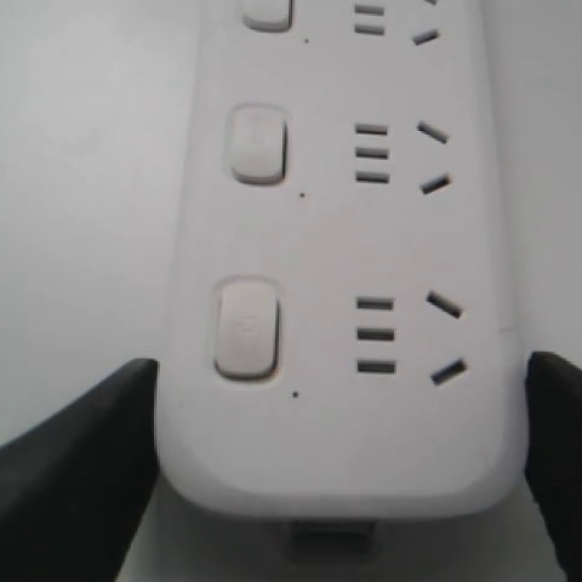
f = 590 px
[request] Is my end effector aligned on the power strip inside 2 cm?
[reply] No.
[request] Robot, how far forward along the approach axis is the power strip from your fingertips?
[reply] 1.2 cm.
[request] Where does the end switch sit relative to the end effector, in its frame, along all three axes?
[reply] 1.8 cm left, then 2.2 cm up, then 0.2 cm back.
